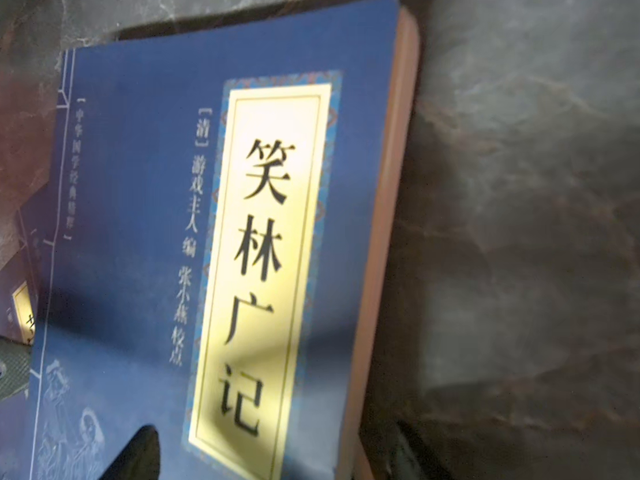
How far into the scene is the top book at 140,251, counting from the camera? Answer in a sentence.
Answer:
The photo places the top book at 140,251 at a depth of 4.8 in.
please estimate depth for pixel 499,45
Answer in a sentence.
Answer:
Seen from the camera, pixel 499,45 lies at a depth of 3.6 in.
which one closer to camera, pixel 151,366 or pixel 576,156? Answer in a sentence.
Answer:
Between pixel 151,366 and pixel 576,156, the one closer to the camera is pixel 576,156.
What's the z-distance of pixel 112,75 from the camera? Tell me briefly.
Answer:
The camera sees pixel 112,75 at a depth of 5.1 in.
how far is the top book at 140,251 from pixel 36,334 in real life
Answer in a sentence.
Answer:
distance from pixel 36,334 to the top book at 140,251 is roughly 3.1 in
depth of pixel 178,183
Tell me briefly.
Answer:
The range from the camera to pixel 178,183 is 4.4 in.
